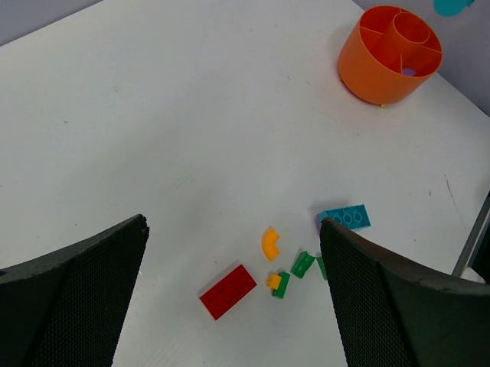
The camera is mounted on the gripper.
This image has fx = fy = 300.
- distance gripper fingertips→the green legos at (302, 264)? Roughly is fine. Say it as you would aloud.
- Eleven inches.
- Please report the distance between the fingertips and the red lego at (228, 292). Roughly is fine. Say it as you would aloud.
- Nine inches.
- How far forward along the approach axis does the orange lego at (271, 242) sit relative to the gripper's fingertips? Roughly is fine. Say it as you would aloud.
- Four inches.
- What is the lateral distance, with direction, from the gripper tips to the bowl at (383, 73)? Roughly is fine. Say it as you would aloud.
- Right: eight inches.
